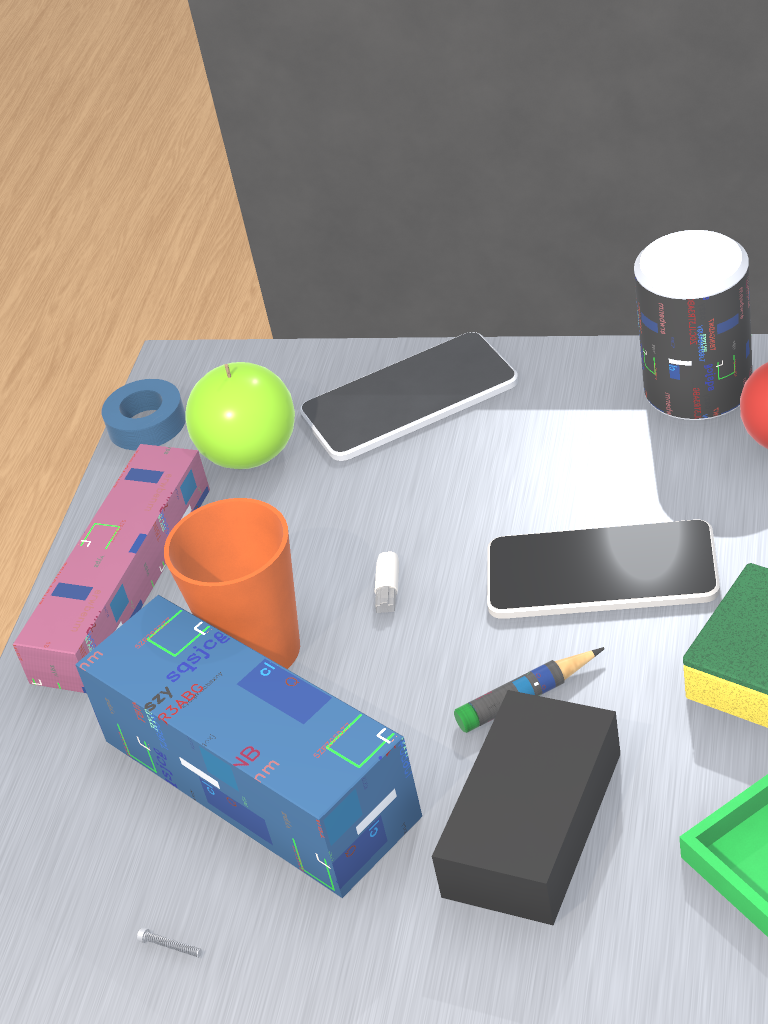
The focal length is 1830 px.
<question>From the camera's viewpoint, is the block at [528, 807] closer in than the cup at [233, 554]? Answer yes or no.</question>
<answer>Yes</answer>
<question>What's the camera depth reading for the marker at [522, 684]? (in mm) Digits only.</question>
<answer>1071</answer>
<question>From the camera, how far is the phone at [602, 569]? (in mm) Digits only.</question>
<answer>1140</answer>
